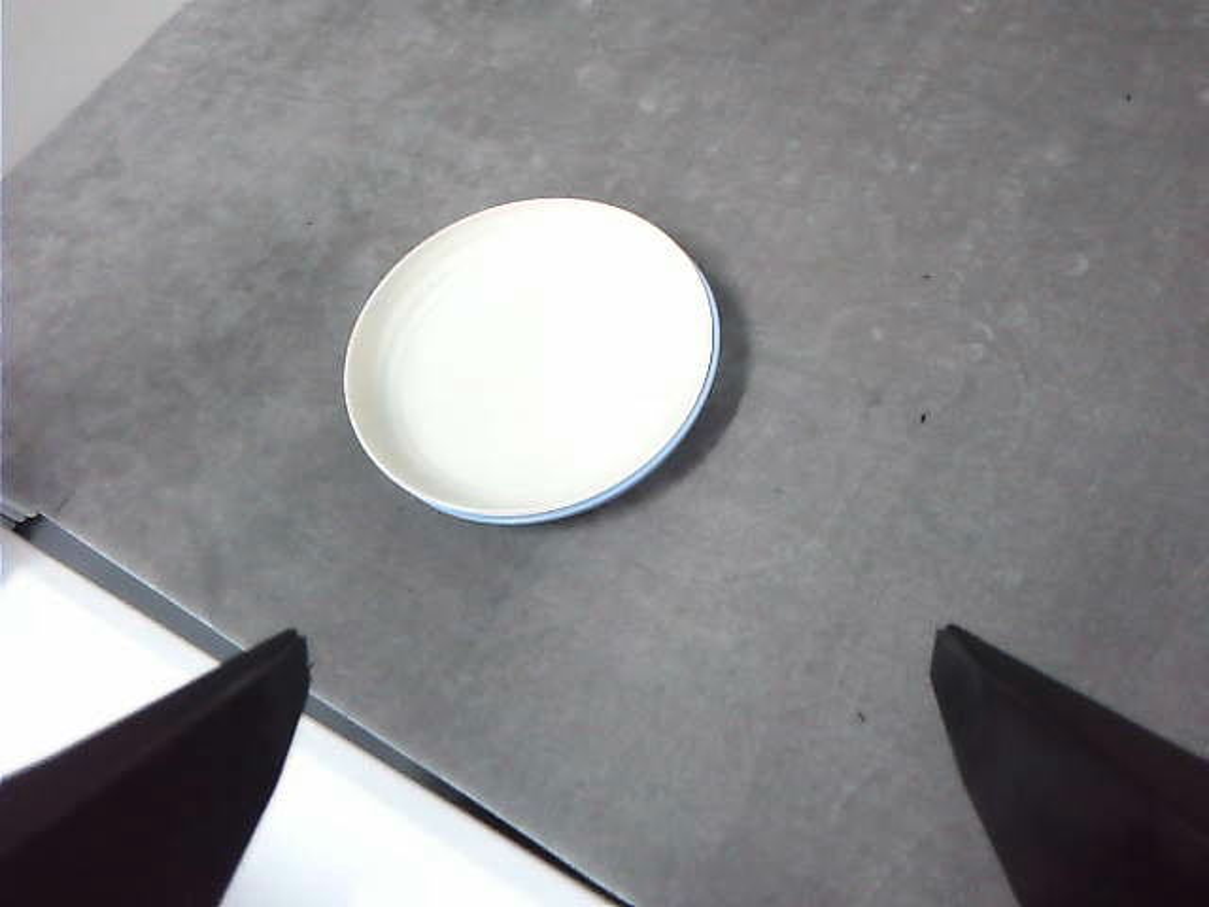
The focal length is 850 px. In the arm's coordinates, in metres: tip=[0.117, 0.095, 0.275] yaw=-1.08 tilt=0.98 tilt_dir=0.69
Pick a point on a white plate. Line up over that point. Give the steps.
White plate: at (531, 359)
Going straight down, the gripper lands at: (808, 883)
Error right in the picture: about -0.121 m
Error up in the picture: about 0.264 m
Picture right, in the arm's axes = (cos(yaw), sin(yaw)) = (cos(-1.08), sin(-1.08)) = (0.471, -0.882)
Picture up, in the arm's axes = (-sin(yaw), cos(yaw)) = (0.882, 0.471)
Move = error right * picture right + error up * picture up = -0.121 * (0.471, -0.882) + 0.264 * (0.882, 0.471) = (0.176, 0.231) m
New position = tip + move = (0.117, 0.095) + (0.176, 0.231) = (0.293, 0.326) m
Length of the move = sqrt(0.176^2 + 0.231^2) = 0.290 m
Lined up to begin with (within 0.02 m)? 0.290 >= 0.02, so no
